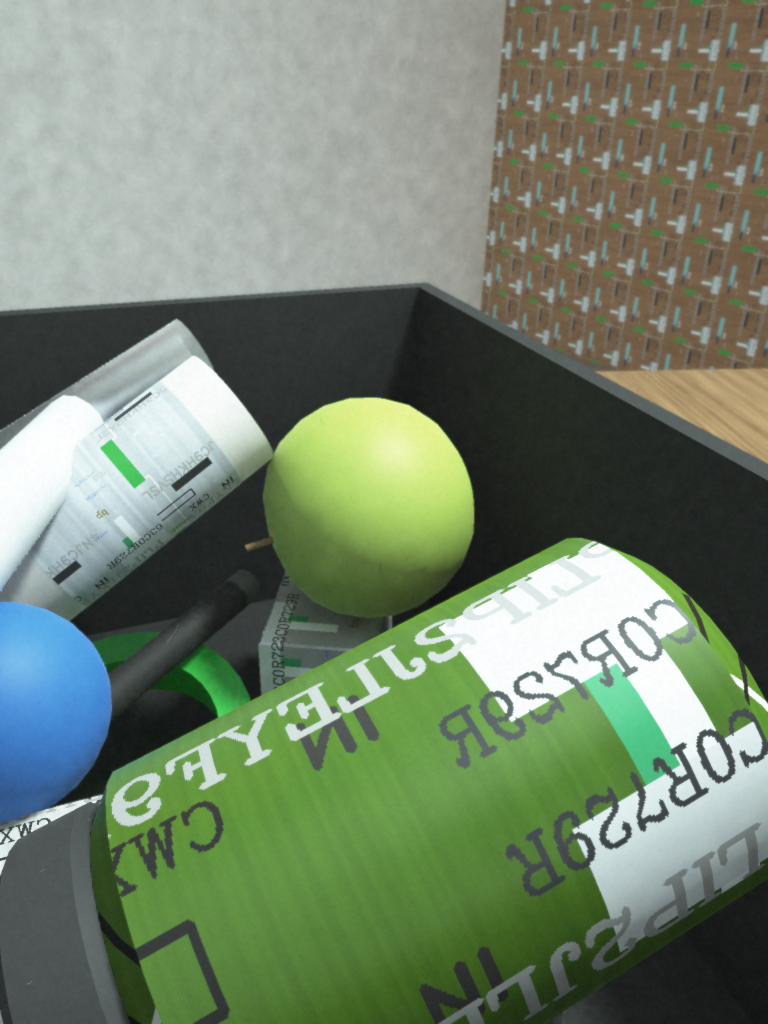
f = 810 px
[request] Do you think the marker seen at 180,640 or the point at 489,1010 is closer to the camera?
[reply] The point at 489,1010
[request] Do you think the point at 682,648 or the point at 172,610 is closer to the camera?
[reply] The point at 682,648
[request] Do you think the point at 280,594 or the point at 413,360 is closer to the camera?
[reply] The point at 280,594
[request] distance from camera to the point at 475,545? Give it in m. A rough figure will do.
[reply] 0.39 meters
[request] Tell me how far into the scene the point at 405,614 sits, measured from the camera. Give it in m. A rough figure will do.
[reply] 0.44 meters
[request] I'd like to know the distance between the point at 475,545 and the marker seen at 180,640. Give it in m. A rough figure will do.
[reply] 0.15 meters
